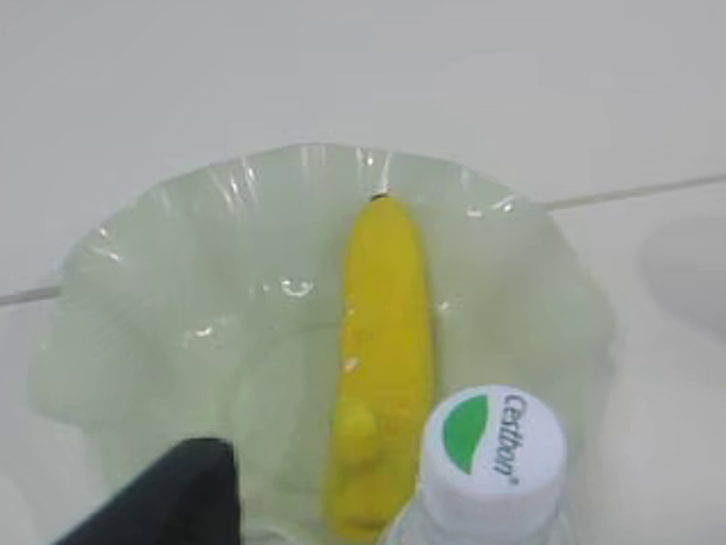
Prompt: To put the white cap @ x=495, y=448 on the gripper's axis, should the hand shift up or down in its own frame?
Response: down

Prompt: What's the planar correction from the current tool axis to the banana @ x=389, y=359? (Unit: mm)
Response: left 56 and down 135

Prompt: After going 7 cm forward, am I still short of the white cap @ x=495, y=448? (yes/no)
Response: yes

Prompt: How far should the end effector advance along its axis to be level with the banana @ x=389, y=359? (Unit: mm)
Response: 285

